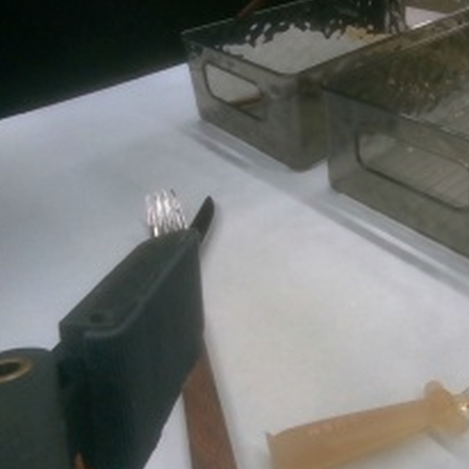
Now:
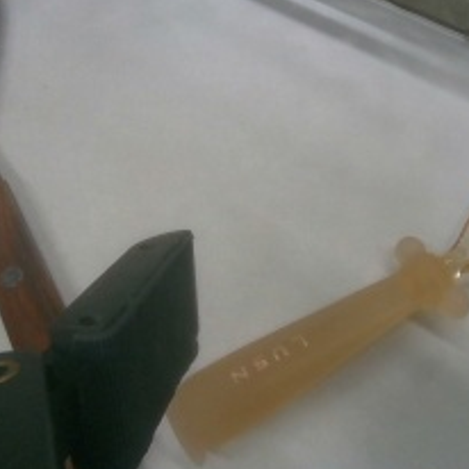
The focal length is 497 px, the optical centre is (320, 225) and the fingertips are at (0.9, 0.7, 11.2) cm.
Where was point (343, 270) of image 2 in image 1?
[391, 394]
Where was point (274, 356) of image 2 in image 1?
[336, 425]
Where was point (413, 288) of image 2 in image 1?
[431, 408]
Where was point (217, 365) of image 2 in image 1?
[301, 427]
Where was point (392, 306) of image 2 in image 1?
[417, 417]
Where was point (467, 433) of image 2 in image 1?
out of view
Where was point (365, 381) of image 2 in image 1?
[391, 467]
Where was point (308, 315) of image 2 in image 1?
[363, 410]
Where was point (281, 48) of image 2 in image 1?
[373, 265]
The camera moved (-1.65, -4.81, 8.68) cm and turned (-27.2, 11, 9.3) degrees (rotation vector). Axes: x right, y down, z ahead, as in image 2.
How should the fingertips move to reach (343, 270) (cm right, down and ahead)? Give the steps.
In image 1: (391, 394)
Lens distortion: small
Corrected for the turn = (391, 394) rotated by (27.2, -11, -9.3) degrees = (299, 146)
Parallax in y = 146 - 270 = -124 px
Pixels from centre = 146 - 225 = -79 px
Depth = (focal length * move down - pixels from centre * move ahead) / parallax = (497 * (-4.81) - (-79) * 8.68) / (-124) = (-2390.57 - (-685.72)) / (-124) = -1704.85 / (-124) = 13.7 cm
Right of the camera = (x - centre x) * depth / focal length = (343 - 320) * 13.7 / 497 = 0.6 cm
Down from the camera = (y - centre y) * depth / focal length = (270 - 225) * 13.7 / 497 = 1.2 cm
Offset = (right, down, depth) - fingertips = (0.6, 1.2, 13.7) - (0.9, 0.7, 11.2) = (-0.3, 0.5, 2.5) cm
If I closed now, would that point be between the fingertips? no
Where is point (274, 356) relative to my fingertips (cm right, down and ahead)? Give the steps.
In image 1: (336, 425)
Lens distortion: small
Corrected for the turn = (336, 425) rotated by (27.2, -11, -9.3) degrees = (252, 183)
Parallax in y = 183 - 356 = -173 px
Pixels from centre = 183 - 225 = -42 px
Depth = (focal length * move down - pixels from centre * move ahead) / parallax = (497 * (-4.81) - (-42) * 8.68) / (-173) = (-2390.57 - (-364.56)) / (-173) = -2026.01 / (-173) = 11.7 cm
Right of the camera = (x - centre x) * depth / focal length = (274 - 320) * 11.7 / 497 = -1.1 cm
Down from the camera = (y - centre y) * depth / focal length = (356 - 225) * 11.7 / 497 = 3.1 cm
Offset = (right, down, depth) - fingertips = (-1.1, 3.1, 11.7) - (0.9, 0.7, 11.2) = (-2.0, 2.4, 0.5) cm
If I closed now, would that point be between the fingertips? no
